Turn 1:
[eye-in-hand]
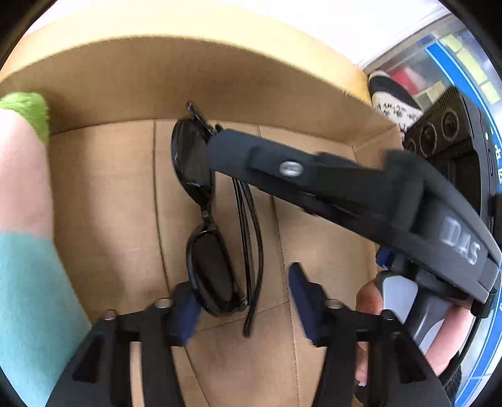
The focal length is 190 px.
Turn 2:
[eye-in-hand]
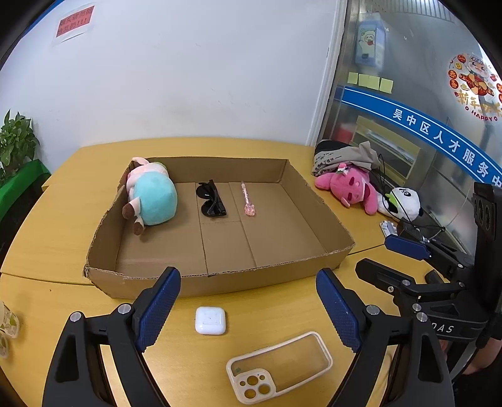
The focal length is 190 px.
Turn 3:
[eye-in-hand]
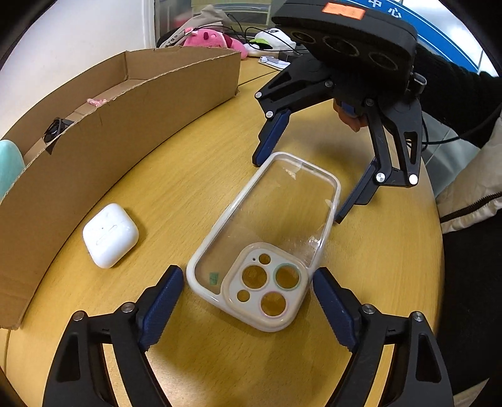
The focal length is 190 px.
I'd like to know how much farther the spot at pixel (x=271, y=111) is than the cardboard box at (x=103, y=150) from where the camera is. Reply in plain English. Depth difference is 4.4 centimeters.
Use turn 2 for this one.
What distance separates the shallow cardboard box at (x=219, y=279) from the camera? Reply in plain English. About 23.7 centimeters.
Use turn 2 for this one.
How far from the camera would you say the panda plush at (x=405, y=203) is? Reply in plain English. Estimated at 51.3 centimeters.
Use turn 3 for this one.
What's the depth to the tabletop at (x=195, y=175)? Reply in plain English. Somewhere near 17.1 centimeters.
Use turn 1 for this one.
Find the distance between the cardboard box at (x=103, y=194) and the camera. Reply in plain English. Looks like 10.8 centimeters.
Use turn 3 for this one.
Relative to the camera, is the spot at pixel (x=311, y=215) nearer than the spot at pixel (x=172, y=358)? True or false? False
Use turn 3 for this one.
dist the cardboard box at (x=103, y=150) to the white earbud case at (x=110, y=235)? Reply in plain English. Close to 6.8 centimeters.
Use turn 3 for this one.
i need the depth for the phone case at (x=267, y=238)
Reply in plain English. The phone case at (x=267, y=238) sits about 14.4 centimeters away.
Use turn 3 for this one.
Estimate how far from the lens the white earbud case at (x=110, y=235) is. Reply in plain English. Maybe 11.2 centimeters.
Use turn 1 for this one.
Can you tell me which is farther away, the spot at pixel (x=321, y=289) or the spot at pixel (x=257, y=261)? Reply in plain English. Looks like the spot at pixel (x=257, y=261).
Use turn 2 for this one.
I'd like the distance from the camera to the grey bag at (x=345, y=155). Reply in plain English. Depth: 63.8 centimeters.
